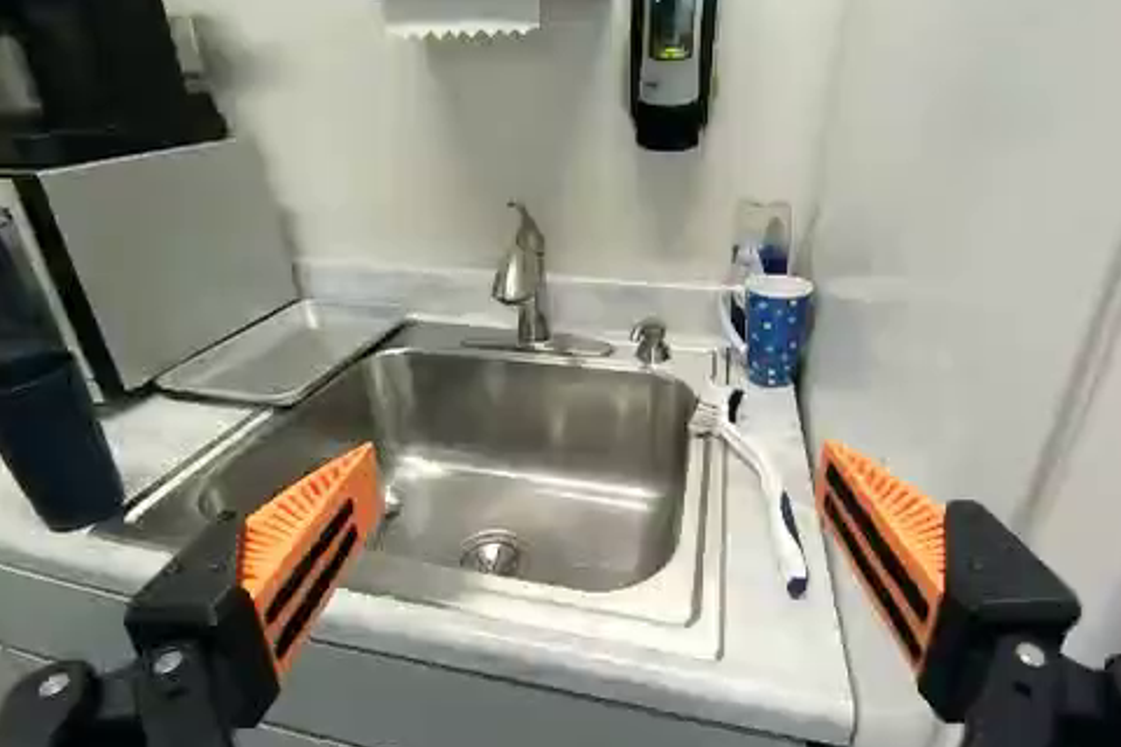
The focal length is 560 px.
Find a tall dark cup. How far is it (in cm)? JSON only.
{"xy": [36, 407], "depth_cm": 51.4}
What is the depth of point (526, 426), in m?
0.921
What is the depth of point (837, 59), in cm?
72.8
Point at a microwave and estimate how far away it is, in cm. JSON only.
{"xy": [129, 262], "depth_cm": 74.2}
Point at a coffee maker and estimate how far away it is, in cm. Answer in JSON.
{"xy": [29, 52], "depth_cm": 70.6}
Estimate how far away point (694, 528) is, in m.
0.549
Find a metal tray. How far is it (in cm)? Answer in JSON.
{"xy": [283, 355], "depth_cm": 90.4}
